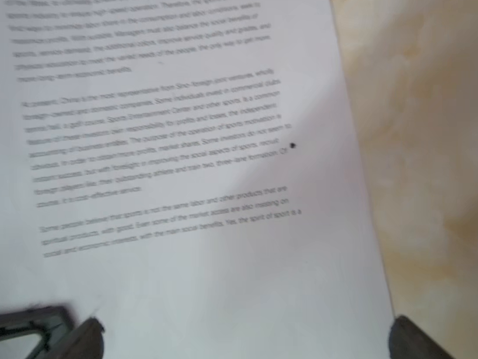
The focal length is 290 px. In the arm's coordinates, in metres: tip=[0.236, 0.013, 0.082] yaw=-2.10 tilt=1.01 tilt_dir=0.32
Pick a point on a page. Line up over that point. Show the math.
Page: at (167, 107)
Where the gripper would land: (356, 291)
Offset right in the image ≈ -0.068 m
Offset up in the image ≈ 0.089 m
Image right, in the arm's axes = (cos(yaw), sin(yaw)) = (cos(-2.10), sin(-2.10)) = (-0.505, -0.863)
Image up, in the arm's axes = (-sin(yaw), cos(yaw)) = (0.863, -0.505)
Move = offset right × image right + offset up × image up = -0.068 × (-0.505, -0.863) + 0.089 × (0.863, -0.505) = (0.111, 0.014) m
Target = tip + move = (0.236, 0.013) + (0.111, 0.014) = (0.347, 0.027) m
Distance to move = √(0.111² + 0.014²) = 0.112 m
Lined up before moving (within 0.02 m)? 0.112 ≥ 0.02, so no
